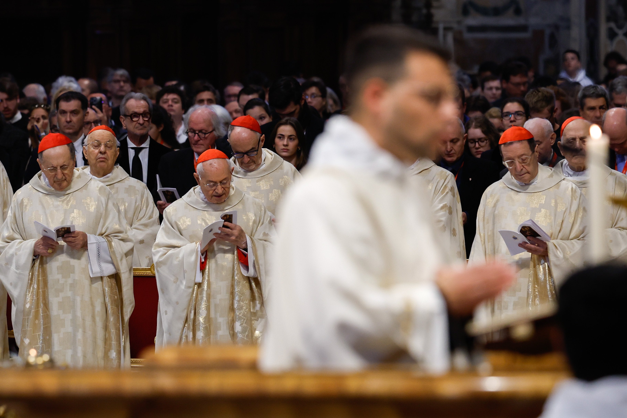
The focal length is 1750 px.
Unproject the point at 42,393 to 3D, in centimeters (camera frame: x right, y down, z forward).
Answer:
(-55, 38, 357)

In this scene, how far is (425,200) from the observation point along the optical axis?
14.4 ft

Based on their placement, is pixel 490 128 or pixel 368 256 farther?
pixel 490 128

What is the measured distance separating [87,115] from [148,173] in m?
1.34

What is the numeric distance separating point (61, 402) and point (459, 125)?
493 inches

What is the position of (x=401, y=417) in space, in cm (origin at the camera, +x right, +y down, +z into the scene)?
(17, 41, 345)

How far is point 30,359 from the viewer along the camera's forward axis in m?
4.98

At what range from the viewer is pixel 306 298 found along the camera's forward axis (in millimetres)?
3852

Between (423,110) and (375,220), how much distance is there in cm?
28

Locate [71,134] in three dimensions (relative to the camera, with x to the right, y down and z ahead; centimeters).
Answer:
(-250, -77, 1806)

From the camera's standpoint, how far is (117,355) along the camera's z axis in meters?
14.3

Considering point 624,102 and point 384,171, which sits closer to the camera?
point 384,171

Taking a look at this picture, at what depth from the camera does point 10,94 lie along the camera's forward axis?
20953 millimetres

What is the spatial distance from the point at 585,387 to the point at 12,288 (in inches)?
442

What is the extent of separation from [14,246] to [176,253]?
131 centimetres

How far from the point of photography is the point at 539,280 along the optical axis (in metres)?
13.5

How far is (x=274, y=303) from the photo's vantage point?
4145 mm

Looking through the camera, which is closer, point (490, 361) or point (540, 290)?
point (490, 361)

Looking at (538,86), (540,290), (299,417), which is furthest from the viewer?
(538,86)

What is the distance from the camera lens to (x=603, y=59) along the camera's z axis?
96.0 ft

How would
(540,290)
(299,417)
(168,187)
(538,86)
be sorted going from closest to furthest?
(299,417) < (540,290) < (168,187) < (538,86)

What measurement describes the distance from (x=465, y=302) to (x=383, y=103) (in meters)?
0.55

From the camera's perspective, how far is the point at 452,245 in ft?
47.2
